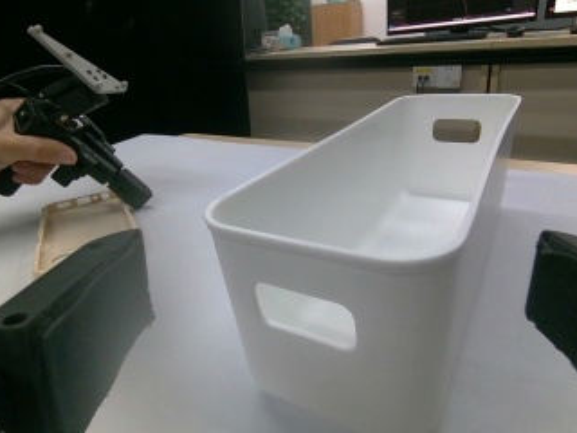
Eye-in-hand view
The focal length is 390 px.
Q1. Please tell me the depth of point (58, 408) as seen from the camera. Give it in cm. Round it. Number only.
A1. 6

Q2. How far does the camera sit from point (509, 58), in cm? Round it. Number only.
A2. 100

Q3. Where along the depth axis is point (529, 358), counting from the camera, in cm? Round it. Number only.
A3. 20

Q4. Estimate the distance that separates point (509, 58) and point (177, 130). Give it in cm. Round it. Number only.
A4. 127

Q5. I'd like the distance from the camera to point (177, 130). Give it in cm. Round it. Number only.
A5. 171

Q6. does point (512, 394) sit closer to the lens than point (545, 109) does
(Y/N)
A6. Y

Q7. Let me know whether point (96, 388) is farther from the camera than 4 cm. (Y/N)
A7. Y

